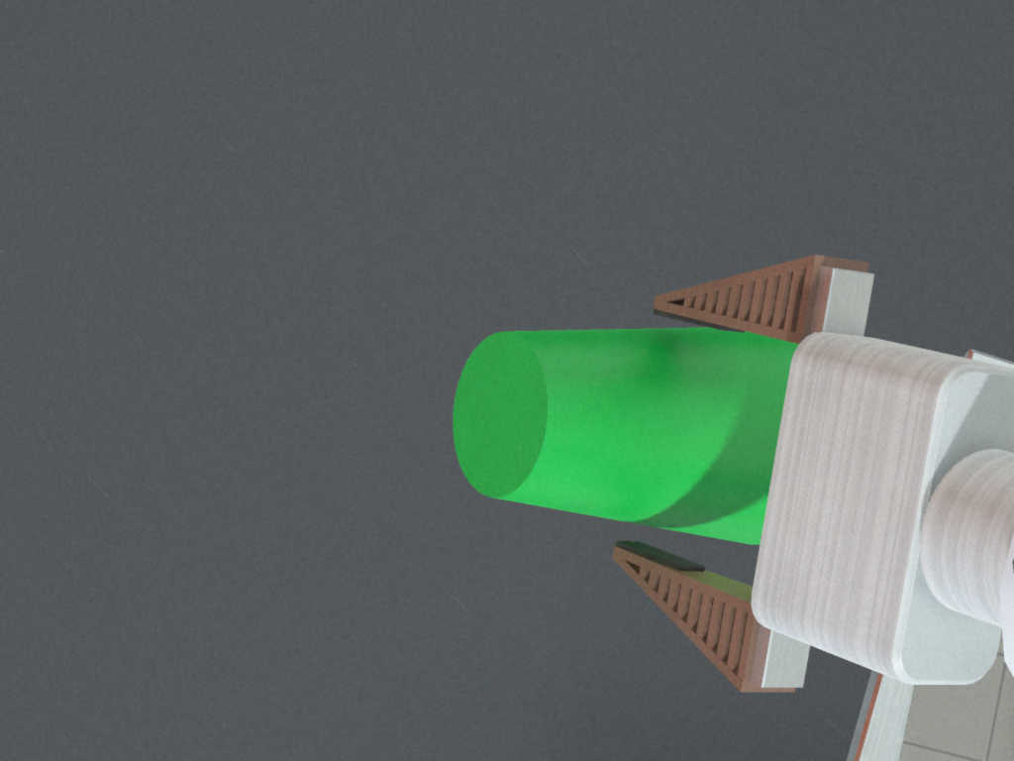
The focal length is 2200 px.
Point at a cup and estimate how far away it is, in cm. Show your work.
Position in the image: (627, 424)
Endpoints: (600, 517), (634, 329)
Apparent size = √((634 − 600)² + (517 − 329)²) = 191 px
Actual size ≈ 6.0 cm
Depth = focal length × actual size / apparent size = 2200 × 6.0 / 191 = 69.1 cm
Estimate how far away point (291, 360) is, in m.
1.723
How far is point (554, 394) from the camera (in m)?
0.651
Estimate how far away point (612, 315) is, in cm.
173.8
